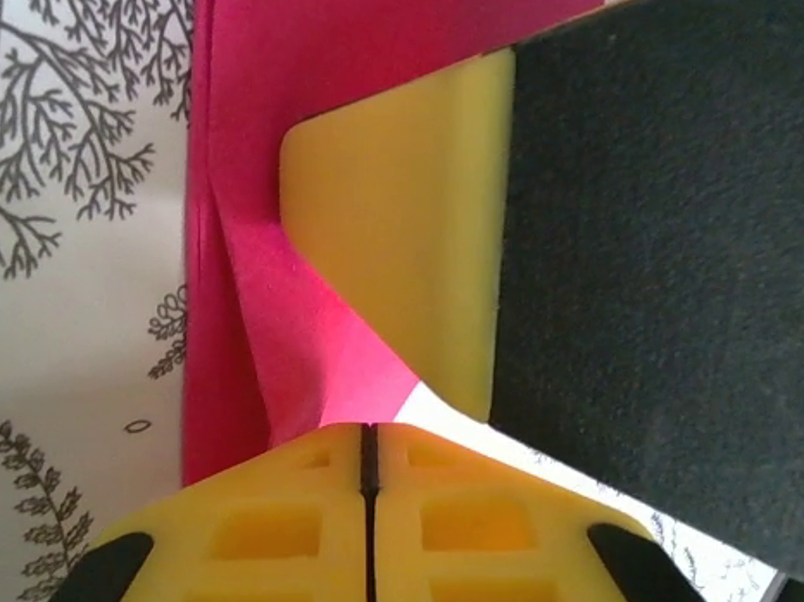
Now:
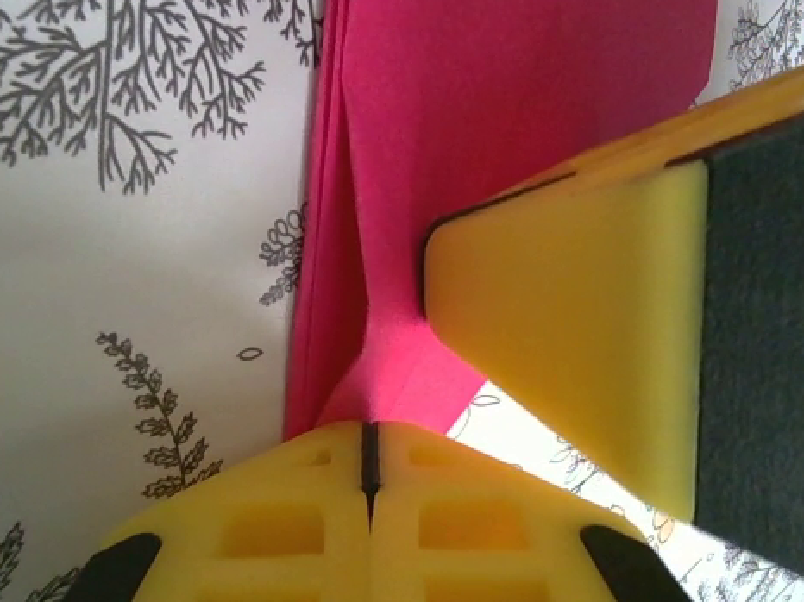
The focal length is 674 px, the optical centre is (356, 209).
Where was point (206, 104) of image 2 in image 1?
[92, 187]
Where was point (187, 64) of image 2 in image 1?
[72, 149]
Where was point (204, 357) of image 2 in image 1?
[89, 433]
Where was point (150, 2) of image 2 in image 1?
[34, 91]
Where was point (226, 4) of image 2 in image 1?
[114, 89]
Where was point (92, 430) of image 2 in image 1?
out of view
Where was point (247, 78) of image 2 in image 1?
[136, 160]
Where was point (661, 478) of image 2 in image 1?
moved
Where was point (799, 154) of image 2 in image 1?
moved
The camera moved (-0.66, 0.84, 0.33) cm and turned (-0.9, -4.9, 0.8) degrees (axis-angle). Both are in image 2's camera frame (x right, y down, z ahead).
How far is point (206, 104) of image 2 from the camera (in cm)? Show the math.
In image 1: (92, 187)
Lens distortion: small
Corrected for the turn = (92, 187) rotated by (0.9, 4.9, -0.8) degrees = (156, 180)
Disparity in y = 180 - 104 = 76 px
Pixels from centre = 180 - 209 = -29 px
Depth = (focal length * move down - pixels from centre * move ahead) / disparity = (674 * 0.84 - (-29) * 0.33) / 76 = (566.16 - (-9.57)) / 76 = 575.73 / 76 = 7.6 cm
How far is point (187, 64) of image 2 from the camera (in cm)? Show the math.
In image 1: (72, 149)
Lens distortion: small
Corrected for the turn = (72, 149) rotated by (0.9, 4.9, -0.8) degrees = (136, 144)
Disparity in y = 144 - 64 = 80 px
Pixels from centre = 144 - 209 = -65 px
Depth = (focal length * move down - pixels from centre * move ahead) / disparity = (674 * 0.84 - (-65) * 0.33) / 80 = (566.16 - (-21.45)) / 80 = 587.61 / 80 = 7.3 cm
